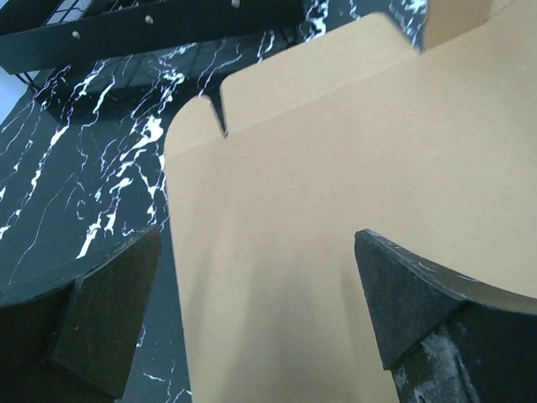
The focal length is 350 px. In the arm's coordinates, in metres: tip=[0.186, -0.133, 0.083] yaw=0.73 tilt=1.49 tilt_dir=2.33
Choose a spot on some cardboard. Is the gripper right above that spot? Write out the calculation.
Cardboard: pixel (410, 146)
Spot straight below the gripper: (289, 294)
Offset right in the picture ≈ 0.088 m
Offset up in the picture ≈ 0.091 m
Picture right, in the arm's axes = (cos(yaw), sin(yaw)) = (cos(0.73), sin(0.73)) = (0.745, 0.667)
Picture up, in the arm's axes = (-sin(yaw), cos(yaw)) = (-0.667, 0.745)
Move = offset right · picture right + offset up · picture up = 0.088 · (0.745, 0.667) + 0.091 · (-0.667, 0.745) = (0.005, 0.126) m
Target = tip + move = (0.186, -0.133) + (0.005, 0.126) = (0.191, -0.007) m
Length of the move = √(0.005² + 0.126²) = 0.126 m
Lined up (within 0.02 m)? 0.126 ≥ 0.02, so no
